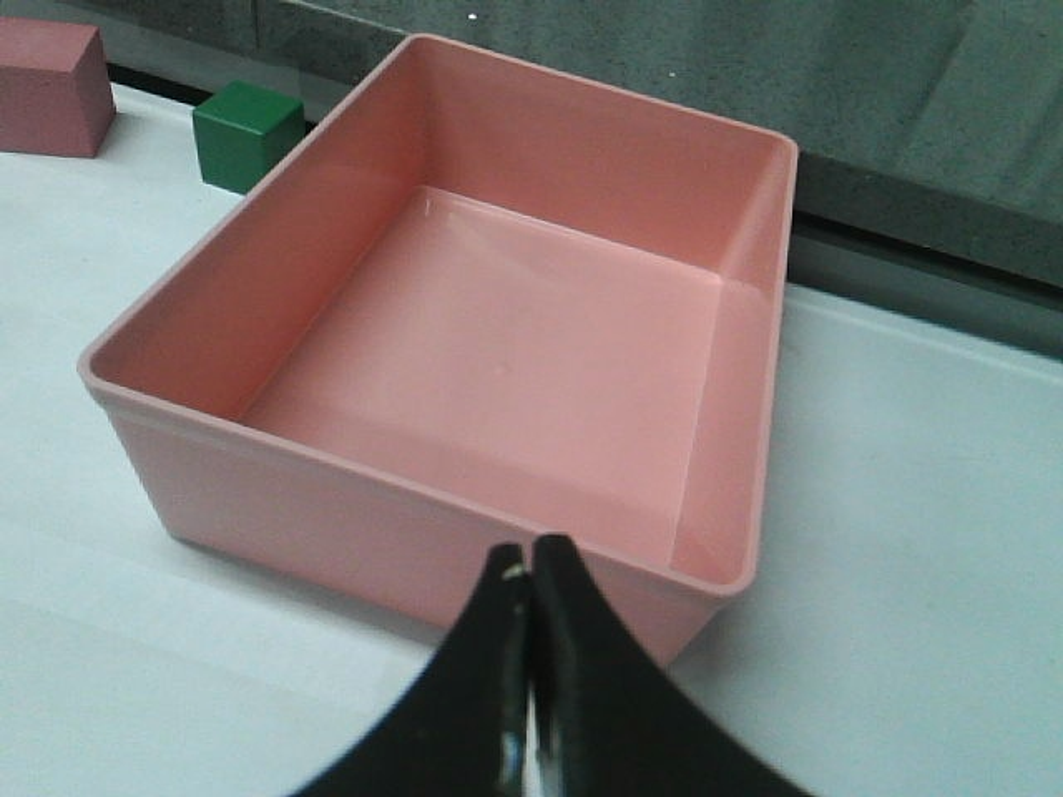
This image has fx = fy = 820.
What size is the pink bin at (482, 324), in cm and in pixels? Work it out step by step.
Physical size ≈ 23.8 cm
Opposite edges: (185, 259), (767, 424)
Size in pixels = √((767 − 185)² + (424 − 259)²) = 605 px
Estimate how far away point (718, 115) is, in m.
0.50
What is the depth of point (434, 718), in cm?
7.2
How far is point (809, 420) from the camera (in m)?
0.47
